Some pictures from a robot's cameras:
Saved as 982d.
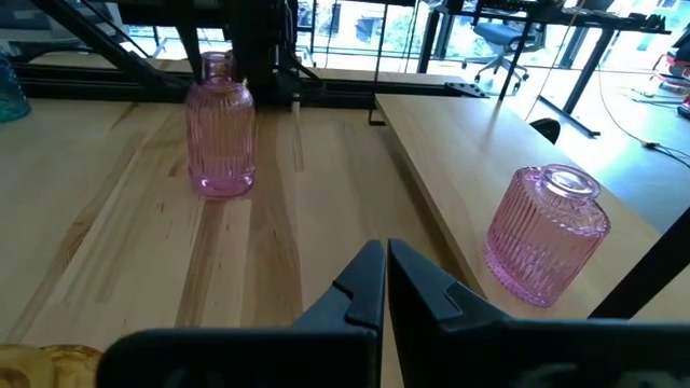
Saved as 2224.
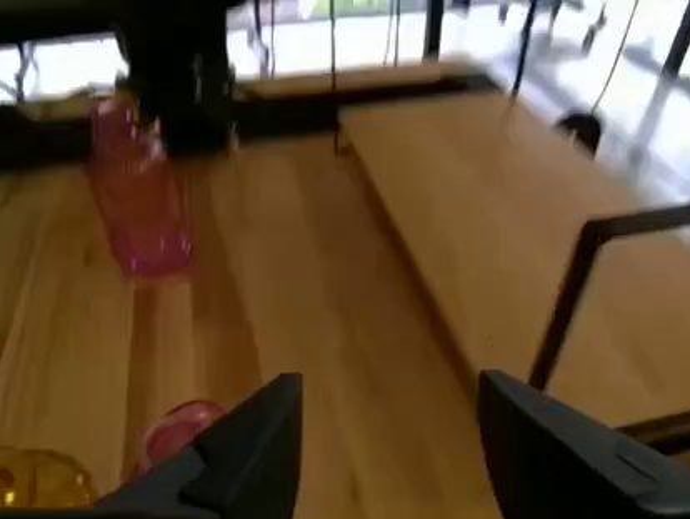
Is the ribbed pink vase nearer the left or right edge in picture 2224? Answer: Left.
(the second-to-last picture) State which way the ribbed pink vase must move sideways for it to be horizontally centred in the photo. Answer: Left.
